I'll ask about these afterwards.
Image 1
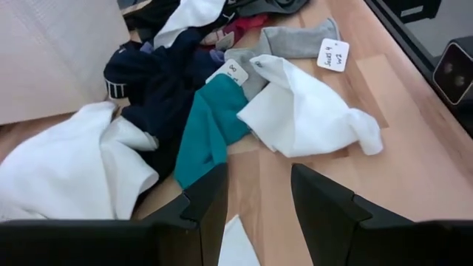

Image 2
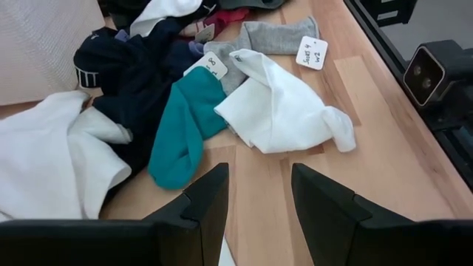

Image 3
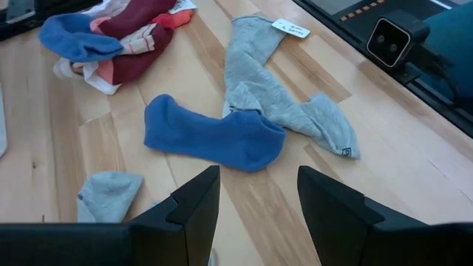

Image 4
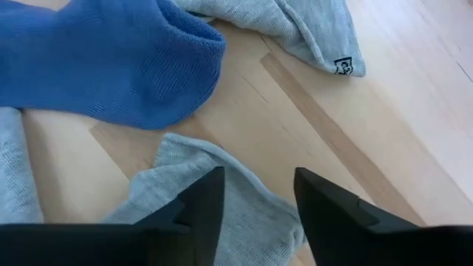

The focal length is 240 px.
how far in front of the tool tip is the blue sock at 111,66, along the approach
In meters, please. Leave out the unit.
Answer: 0.006
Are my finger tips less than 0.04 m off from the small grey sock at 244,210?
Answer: Yep
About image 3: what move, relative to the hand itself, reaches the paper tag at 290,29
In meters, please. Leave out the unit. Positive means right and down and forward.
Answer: (0.062, -0.081, 0.267)
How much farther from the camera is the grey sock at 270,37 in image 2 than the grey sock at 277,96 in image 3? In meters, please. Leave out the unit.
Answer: 0.064
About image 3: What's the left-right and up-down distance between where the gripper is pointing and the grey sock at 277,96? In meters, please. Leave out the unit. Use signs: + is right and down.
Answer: (0.033, -0.005)
